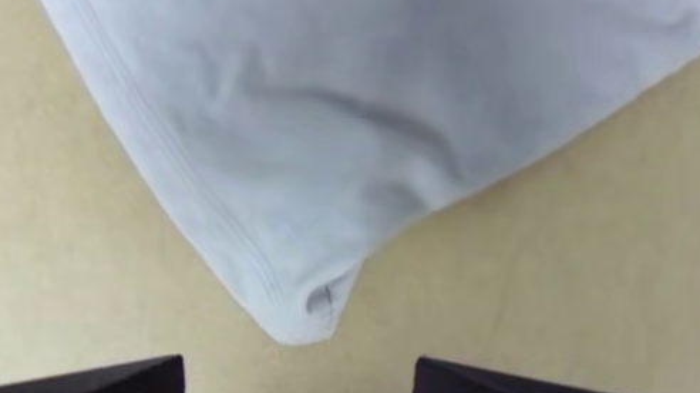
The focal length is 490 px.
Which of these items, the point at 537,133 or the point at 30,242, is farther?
the point at 537,133

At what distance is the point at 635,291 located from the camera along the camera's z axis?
201mm

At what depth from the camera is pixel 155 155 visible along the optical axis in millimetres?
174

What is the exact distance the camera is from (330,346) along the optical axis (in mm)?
180

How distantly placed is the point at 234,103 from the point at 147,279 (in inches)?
2.92

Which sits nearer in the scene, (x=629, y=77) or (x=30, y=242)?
(x=30, y=242)

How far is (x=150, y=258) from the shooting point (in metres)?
0.172

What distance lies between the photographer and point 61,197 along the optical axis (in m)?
0.168

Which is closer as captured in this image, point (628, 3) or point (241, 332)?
point (241, 332)

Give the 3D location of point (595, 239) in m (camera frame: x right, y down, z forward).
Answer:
(0.109, 0.017, 0.198)

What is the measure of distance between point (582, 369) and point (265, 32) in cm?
19.7

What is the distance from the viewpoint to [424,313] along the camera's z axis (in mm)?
186

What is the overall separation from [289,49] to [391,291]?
0.101m

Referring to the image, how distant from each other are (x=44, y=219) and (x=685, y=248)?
0.293 meters

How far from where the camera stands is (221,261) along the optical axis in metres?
0.176

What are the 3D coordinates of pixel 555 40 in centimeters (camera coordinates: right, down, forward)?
(9.3, -7.1, 20.1)

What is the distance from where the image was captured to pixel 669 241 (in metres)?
0.205

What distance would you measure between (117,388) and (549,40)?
209 mm

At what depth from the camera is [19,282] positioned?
163mm

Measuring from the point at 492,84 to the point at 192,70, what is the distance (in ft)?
0.393

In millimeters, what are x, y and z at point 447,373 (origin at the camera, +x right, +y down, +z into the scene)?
(21, 37, 97)
